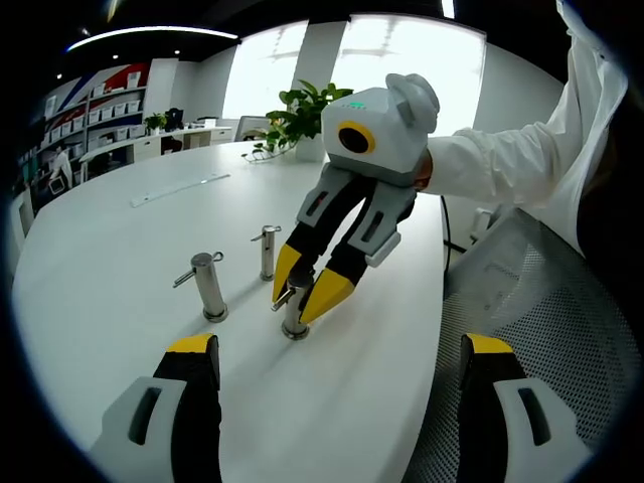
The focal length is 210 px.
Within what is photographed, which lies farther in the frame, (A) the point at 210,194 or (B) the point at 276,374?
(A) the point at 210,194

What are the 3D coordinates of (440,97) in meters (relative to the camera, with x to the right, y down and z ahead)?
(1.156, -1.656, 1.737)

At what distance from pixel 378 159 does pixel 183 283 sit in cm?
23.2

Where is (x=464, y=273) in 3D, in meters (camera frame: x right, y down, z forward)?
(0.197, 0.042, 0.285)

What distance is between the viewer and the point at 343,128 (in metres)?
0.13

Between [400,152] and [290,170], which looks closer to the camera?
[400,152]

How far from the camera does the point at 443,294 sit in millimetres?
301

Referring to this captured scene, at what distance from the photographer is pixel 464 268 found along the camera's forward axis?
0.29m

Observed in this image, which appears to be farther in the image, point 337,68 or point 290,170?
point 337,68

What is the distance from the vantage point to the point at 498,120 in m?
1.50

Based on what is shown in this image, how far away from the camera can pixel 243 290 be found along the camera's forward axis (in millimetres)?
210

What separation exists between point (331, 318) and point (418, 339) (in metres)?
0.10

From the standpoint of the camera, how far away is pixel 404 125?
0.12 metres

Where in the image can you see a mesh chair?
[542,302]

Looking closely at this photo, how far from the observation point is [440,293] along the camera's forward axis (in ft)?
0.90

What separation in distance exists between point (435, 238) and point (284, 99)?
0.81 meters

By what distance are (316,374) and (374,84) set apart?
2.76 metres

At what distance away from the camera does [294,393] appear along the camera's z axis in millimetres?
133
